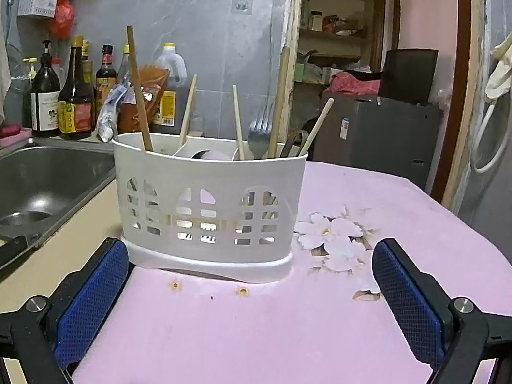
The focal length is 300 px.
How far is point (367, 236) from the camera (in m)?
0.373
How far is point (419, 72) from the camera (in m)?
1.284
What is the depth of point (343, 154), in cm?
132.7
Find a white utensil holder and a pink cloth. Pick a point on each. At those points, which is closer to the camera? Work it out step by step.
White utensil holder: at (220, 218), depth ≈ 25.7 cm
Pink cloth: at (201, 368), depth ≈ 17.1 cm
Comparison: 17.1 < 25.7
Closer: pink cloth
